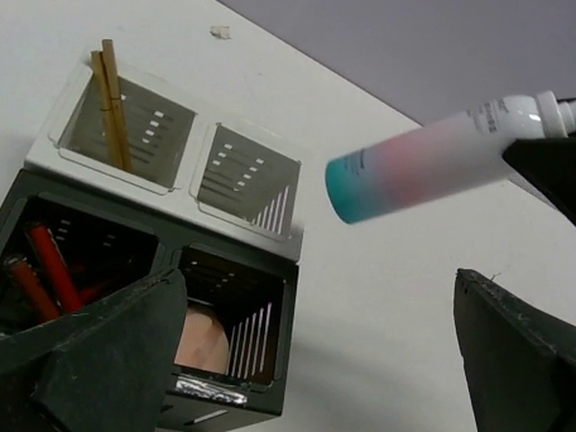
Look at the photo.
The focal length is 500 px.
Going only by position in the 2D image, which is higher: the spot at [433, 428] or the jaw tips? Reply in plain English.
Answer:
In the 2D image, the jaw tips appear higher than the spot at [433, 428].
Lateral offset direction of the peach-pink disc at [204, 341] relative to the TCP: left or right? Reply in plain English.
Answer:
Confirmed: left.
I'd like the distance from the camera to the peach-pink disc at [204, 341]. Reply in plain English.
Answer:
About 36.5cm.
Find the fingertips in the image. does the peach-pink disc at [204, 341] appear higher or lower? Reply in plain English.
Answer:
In the image, the peach-pink disc at [204, 341] appears lower than the fingertips.
